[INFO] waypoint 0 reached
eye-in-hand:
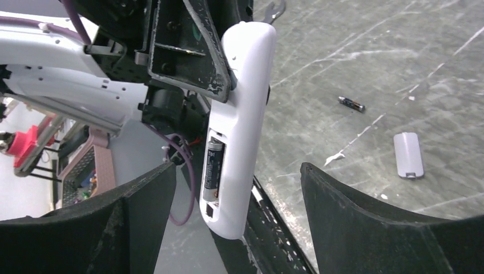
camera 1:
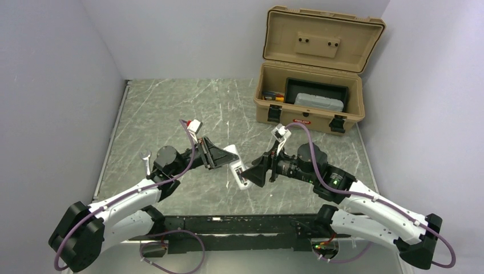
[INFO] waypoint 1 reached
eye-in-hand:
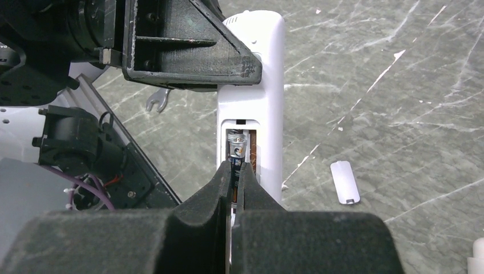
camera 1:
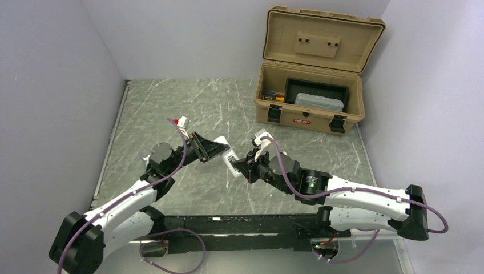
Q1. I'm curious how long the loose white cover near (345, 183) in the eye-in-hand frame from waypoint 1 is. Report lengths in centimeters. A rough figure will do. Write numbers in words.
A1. Six centimetres

